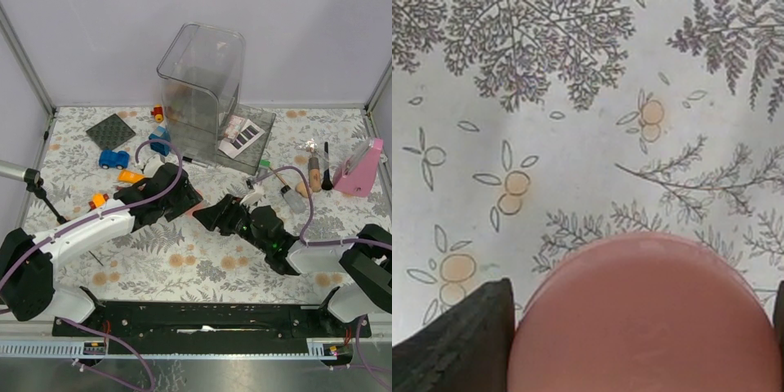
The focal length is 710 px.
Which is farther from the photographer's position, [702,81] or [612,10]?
[702,81]

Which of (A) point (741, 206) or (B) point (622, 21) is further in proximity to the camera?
(A) point (741, 206)

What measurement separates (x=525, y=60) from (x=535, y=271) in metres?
0.08

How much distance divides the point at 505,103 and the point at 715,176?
100 millimetres

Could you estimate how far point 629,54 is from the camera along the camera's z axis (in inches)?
10.52

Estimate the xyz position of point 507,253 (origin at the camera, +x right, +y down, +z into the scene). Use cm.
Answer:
(-2.9, 2.1, 26.4)

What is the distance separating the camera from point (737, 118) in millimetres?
298

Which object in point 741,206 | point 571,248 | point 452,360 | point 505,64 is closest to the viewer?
point 452,360

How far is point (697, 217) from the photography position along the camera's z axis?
30.2 cm

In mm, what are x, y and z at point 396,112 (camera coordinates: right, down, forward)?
(-60, -27, 234)

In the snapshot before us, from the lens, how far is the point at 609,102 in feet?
0.88

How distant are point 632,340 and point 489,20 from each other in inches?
5.53

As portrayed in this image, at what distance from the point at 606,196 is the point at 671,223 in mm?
36

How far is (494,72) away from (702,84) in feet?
0.29

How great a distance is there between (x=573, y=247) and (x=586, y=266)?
139 mm

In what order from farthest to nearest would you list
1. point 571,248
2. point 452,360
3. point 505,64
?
point 571,248 > point 505,64 > point 452,360

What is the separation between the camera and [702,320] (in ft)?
0.45

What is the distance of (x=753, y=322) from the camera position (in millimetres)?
137

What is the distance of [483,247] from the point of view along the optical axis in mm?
260

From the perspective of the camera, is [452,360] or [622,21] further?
[622,21]

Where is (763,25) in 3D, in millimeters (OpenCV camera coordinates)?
(74, -72, 292)

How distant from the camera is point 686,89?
28.2 cm

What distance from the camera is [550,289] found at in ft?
0.45
